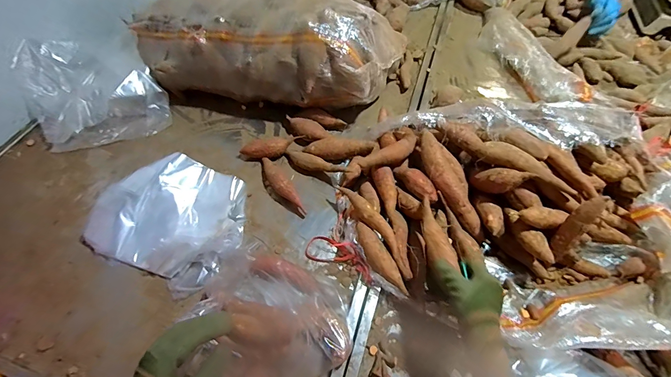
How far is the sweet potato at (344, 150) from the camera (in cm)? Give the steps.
Edges: (305, 146), (370, 152)
Actual span ≈ 15.3 cm
Span in pixels = √((370 - 305)² + (152 - 146)²) = 65 px
Focal length ≈ 340 px
Distance = focal length · actual span / span in pixels = 340 · 15.3 / 65 = 80.0 cm
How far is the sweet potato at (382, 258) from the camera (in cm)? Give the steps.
Edges: (357, 222), (407, 295)
Actual span ≈ 16.7 cm
Span in pixels = √((407 - 357)² + (295 - 222)²) = 88 px
Distance = focal length · actual span / span in pixels = 340 · 16.7 / 88 = 64.5 cm
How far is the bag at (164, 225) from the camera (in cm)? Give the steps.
Edges: (111, 184), (231, 252)
Actual span ≈ 28.8 cm
Span in pixels = √((231 - 111)² + (252 - 184)²) = 138 px
Distance = focal length · actual span / span in pixels = 340 · 28.8 / 138 = 71.0 cm
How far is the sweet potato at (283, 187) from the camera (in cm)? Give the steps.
Edges: (262, 158), (305, 215)
Actual span ≈ 16.2 cm
Span in pixels = √((305 - 262)² + (215 - 158)²) = 71 px
Distance = focal length · actual span / span in pixels = 340 · 16.2 / 71 = 77.6 cm
